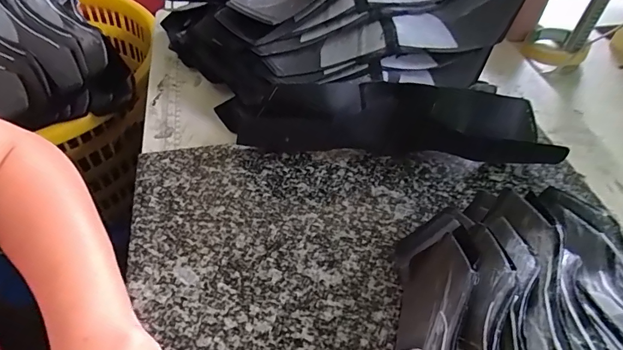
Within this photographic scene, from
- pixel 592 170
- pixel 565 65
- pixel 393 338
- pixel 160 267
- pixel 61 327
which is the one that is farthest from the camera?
pixel 565 65

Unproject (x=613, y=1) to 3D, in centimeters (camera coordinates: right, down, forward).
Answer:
(52.5, -30.2, 71.7)

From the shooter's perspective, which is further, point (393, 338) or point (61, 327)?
point (393, 338)

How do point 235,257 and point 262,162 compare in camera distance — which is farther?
point 262,162

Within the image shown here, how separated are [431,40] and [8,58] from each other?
0.495 metres

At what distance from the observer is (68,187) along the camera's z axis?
0.321 metres

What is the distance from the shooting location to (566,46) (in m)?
0.606

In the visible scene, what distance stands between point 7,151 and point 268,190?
211 millimetres

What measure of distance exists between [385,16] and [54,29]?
0.416 metres

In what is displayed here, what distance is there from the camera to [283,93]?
1.367 ft

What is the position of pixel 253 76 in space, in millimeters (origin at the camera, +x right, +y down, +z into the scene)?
(-66, -112, 469)

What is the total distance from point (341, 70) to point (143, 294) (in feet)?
0.983

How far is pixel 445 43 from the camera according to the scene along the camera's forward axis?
45.8 cm

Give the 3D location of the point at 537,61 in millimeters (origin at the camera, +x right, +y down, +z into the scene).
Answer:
(336, -169, 615)

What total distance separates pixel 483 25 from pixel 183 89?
14.52 inches

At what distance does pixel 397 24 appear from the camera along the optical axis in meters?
0.441

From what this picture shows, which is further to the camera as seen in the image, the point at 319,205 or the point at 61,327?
the point at 319,205

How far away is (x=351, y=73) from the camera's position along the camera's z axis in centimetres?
45.7

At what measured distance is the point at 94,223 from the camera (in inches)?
12.45

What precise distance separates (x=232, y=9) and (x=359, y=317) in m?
0.350

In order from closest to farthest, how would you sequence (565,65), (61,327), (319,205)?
(61,327)
(319,205)
(565,65)

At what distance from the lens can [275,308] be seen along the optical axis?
328 mm

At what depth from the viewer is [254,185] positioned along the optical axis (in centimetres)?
41.2
